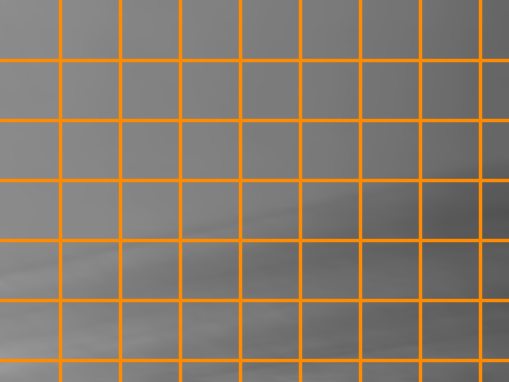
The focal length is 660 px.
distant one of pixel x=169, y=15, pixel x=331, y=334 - pixel x=169, y=15
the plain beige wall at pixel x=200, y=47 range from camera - 57.8 cm
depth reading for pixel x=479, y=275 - 45.9 cm
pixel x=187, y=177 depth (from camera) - 62.3 cm
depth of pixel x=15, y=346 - 52.9 cm
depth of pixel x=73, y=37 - 57.7 cm
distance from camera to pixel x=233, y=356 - 44.2 cm
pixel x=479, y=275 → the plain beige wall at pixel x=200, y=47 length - 29.8 cm
